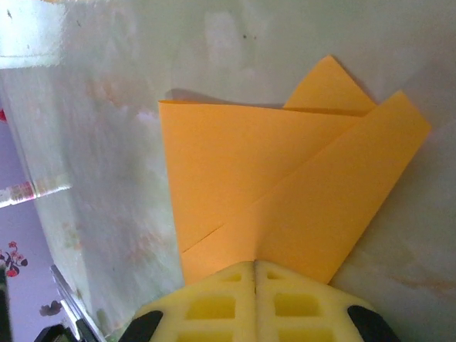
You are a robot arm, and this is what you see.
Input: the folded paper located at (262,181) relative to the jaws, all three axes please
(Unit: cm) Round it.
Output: right: 0, then up: 3, then forward: 0
